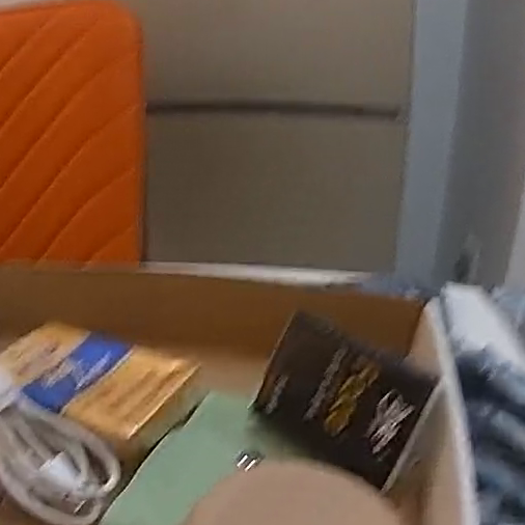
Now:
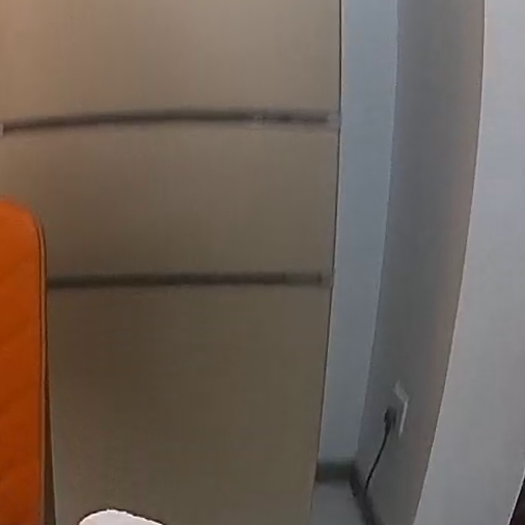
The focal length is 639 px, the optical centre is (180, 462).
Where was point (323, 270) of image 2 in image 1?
[399, 106]
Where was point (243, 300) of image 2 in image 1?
[322, 129]
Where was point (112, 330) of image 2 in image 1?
[194, 154]
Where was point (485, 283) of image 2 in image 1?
out of view
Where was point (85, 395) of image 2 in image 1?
[165, 218]
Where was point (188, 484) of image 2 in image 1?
hidden
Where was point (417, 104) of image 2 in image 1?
out of view
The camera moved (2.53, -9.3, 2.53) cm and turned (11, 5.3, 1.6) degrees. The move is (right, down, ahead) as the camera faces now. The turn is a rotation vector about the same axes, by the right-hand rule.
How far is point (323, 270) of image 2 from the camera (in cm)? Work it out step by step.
In image 1: (399, 106)
Lens distortion: too large to triangulate
Depth ≈ 89.9 cm
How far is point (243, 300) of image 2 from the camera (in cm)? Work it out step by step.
In image 1: (322, 129)
Lens distortion: too large to triangulate
Depth ≈ 92.3 cm
